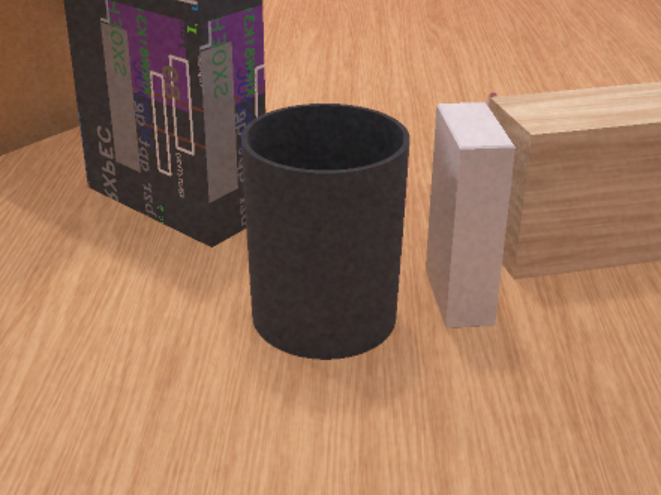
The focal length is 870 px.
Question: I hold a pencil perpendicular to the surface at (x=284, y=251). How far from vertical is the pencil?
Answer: about 89 deg

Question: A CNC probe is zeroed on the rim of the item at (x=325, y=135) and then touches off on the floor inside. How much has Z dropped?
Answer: about 8 cm

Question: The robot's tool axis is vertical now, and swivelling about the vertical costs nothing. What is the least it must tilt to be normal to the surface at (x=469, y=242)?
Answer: about 90 deg

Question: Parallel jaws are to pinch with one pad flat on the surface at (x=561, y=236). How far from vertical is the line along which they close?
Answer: about 90 deg

